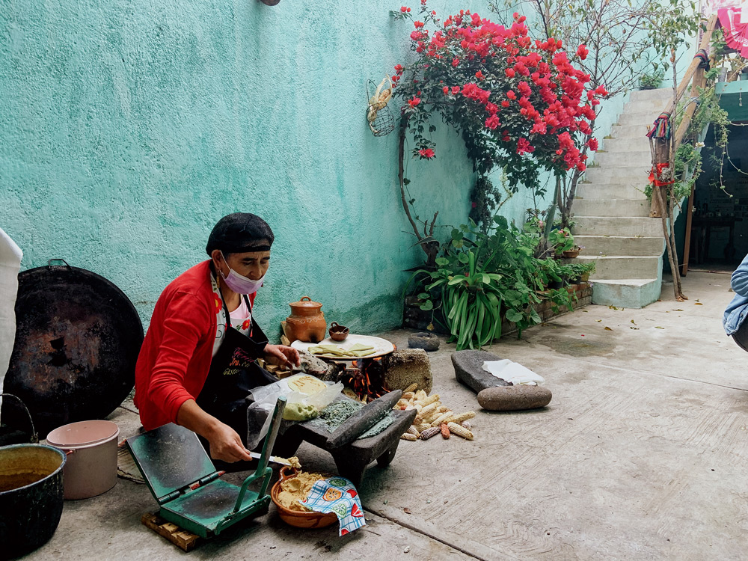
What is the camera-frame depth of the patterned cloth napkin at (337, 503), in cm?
238.5
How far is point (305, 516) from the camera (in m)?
2.32
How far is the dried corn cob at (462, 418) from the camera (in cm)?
359.6
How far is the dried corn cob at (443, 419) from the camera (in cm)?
351.9
